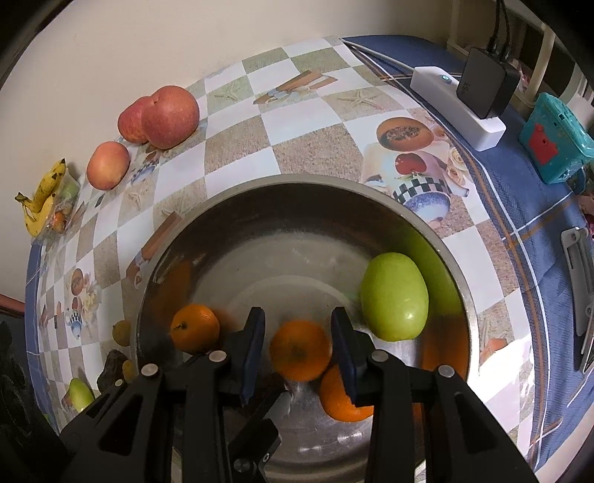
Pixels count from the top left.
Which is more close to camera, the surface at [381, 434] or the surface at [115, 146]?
surface at [381, 434]
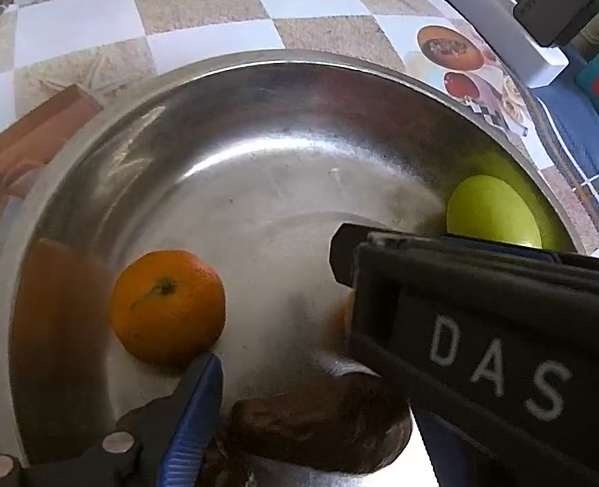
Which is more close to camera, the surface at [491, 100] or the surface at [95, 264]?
surface at [95, 264]
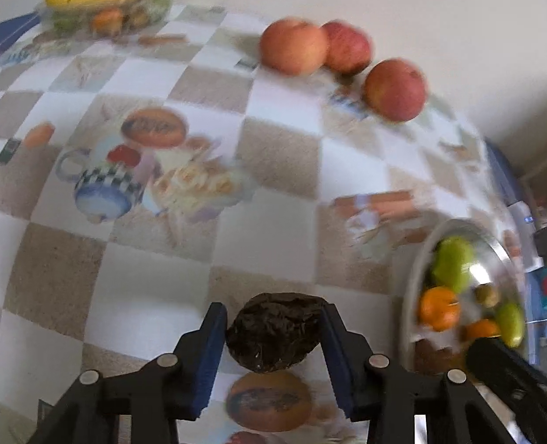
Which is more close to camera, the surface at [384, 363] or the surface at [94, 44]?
surface at [384, 363]
